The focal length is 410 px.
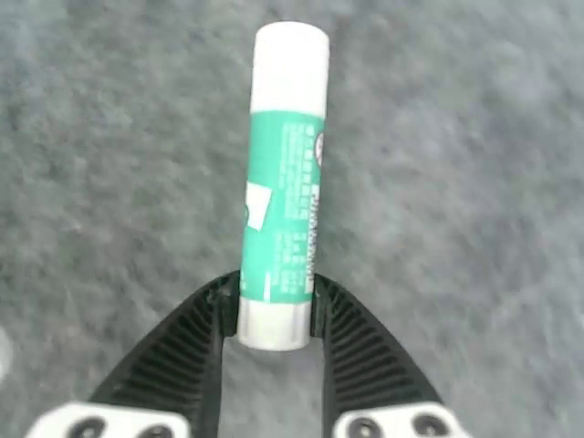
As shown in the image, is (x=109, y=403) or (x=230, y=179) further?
(x=230, y=179)

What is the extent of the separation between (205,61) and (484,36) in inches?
3.40

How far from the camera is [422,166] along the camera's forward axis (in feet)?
0.439

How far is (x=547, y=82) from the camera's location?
13.2cm

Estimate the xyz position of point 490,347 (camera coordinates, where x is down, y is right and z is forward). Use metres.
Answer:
(0.045, 0.066, 0.144)

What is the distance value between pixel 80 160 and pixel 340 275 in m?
0.090

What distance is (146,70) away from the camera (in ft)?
0.410

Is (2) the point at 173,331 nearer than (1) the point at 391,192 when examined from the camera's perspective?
Yes

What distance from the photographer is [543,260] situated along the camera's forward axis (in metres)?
0.141

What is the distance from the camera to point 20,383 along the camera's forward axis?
0.137 m

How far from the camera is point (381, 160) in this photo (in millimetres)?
132

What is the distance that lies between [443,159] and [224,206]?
72 millimetres

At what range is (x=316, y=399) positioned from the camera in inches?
5.65

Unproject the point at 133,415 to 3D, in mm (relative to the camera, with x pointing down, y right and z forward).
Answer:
(36, -30, 76)

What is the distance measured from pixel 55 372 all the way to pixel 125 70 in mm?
101

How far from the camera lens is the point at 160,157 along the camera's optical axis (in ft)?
0.424

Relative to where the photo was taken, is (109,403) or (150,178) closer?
(109,403)

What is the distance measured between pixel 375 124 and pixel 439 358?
0.273 feet

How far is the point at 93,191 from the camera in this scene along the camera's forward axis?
13.0 centimetres

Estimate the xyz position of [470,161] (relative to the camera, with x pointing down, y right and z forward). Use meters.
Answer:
(-0.019, 0.055, 0.135)

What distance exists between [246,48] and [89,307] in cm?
9.7
